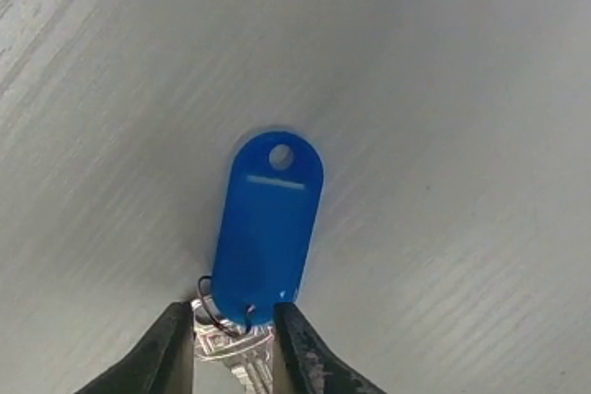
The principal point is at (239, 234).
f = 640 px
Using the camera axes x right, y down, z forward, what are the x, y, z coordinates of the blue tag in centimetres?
[0.8, -1.4, 14.8]
